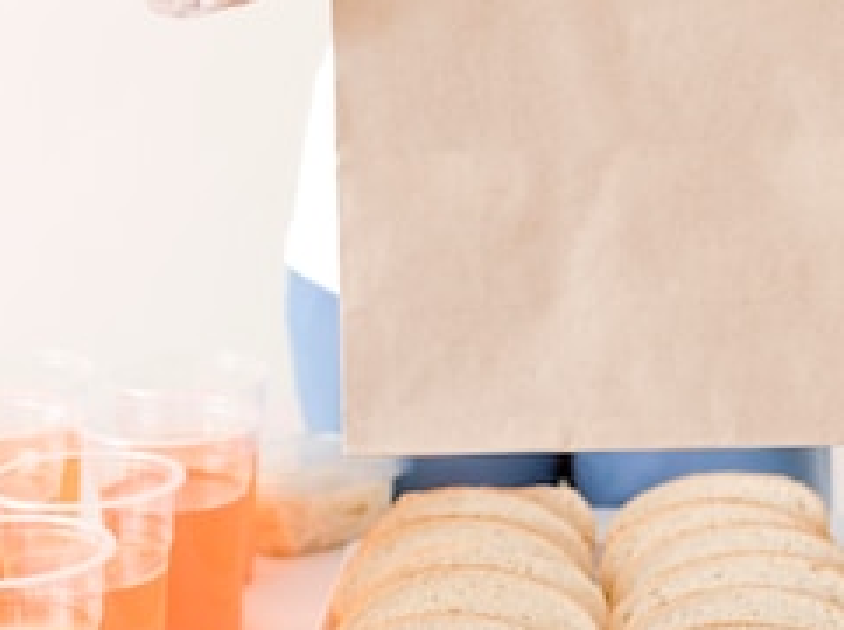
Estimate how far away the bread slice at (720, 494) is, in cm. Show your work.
Endpoints: (610, 519), (829, 516)
Actual size ≈ 16.5 cm
Apparent size = √((829 - 610)² + (519 - 516)²) = 219 px
Focal length ≈ 1900 px
Depth = focal length · actual size / apparent size = 1900 · 16.5 / 219 = 143.2 cm
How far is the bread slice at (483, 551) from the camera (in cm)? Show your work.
Endpoints: (337, 578), (595, 565)
Actual size ≈ 18.2 cm
Apparent size = √((595 - 337)² + (578 - 565)²) = 258 px
Depth = focal length · actual size / apparent size = 1900 · 18.2 / 258 = 134.0 cm
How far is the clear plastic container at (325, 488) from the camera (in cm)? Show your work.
Endpoints: (256, 495), (393, 495)
Actual size ≈ 11.1 cm
Apparent size = 393 - 256 = 137 px
Depth = focal length · actual size / apparent size = 1900 · 11.1 / 137 = 153.9 cm
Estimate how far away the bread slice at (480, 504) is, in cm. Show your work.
Endpoints: (372, 529), (597, 546)
Actual size ≈ 16.9 cm
Apparent size = √((597 - 372)² + (546 - 529)²) = 226 px
Depth = focal length · actual size / apparent size = 1900 · 16.9 / 226 = 142.1 cm
